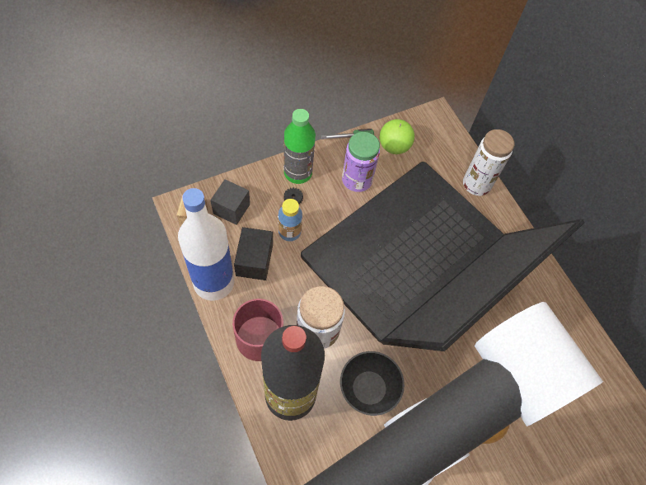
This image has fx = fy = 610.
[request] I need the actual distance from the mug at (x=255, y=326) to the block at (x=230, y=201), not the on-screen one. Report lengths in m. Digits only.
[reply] 0.241
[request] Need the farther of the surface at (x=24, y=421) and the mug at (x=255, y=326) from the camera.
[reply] surface at (x=24, y=421)
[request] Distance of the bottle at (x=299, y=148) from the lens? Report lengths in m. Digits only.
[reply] 1.134
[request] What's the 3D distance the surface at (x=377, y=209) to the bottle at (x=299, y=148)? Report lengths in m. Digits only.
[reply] 0.204
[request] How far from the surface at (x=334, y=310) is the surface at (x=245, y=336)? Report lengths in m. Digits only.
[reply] 0.189
